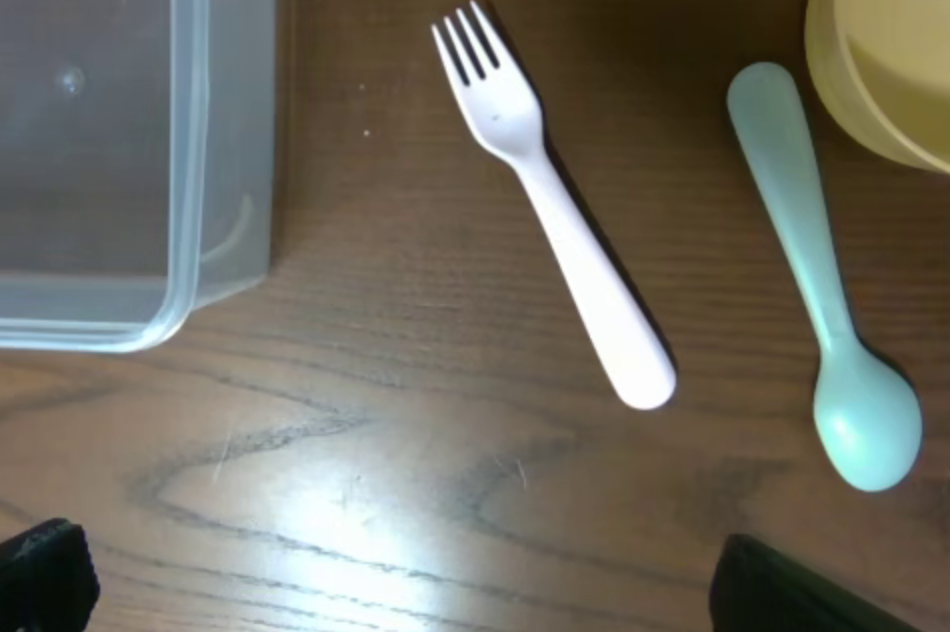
[INFO] sideways and up-down gripper shift to the yellow bowl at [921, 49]: Right: 17.6cm, up: 7.1cm.
[INFO] left-right and up-down from the gripper axis to the white fork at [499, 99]: Right: 3.8cm, up: 5.4cm.
[INFO] the pale blue-green spoon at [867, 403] offset from gripper (L/R): Right: 16.8cm.
[INFO] estimated depth of the white fork: 23.6cm.
[INFO] TCP approach offset of the pale blue-green spoon: 12.9cm.
[INFO] the yellow bowl ahead of fingertips along the approach axis: 16.7cm.
